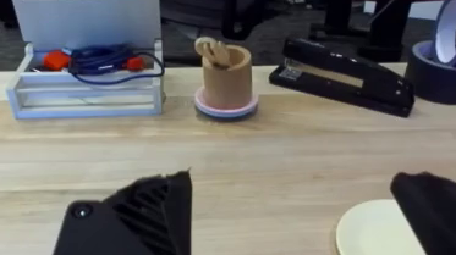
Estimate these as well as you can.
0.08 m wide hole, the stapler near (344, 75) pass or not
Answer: Yep
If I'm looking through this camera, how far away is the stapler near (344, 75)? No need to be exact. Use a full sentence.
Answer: Looking through the camera, the stapler near (344, 75) is about 56 cm away.
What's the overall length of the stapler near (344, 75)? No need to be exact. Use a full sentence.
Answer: The physical length of the stapler near (344, 75) comes to roughly 17 cm.
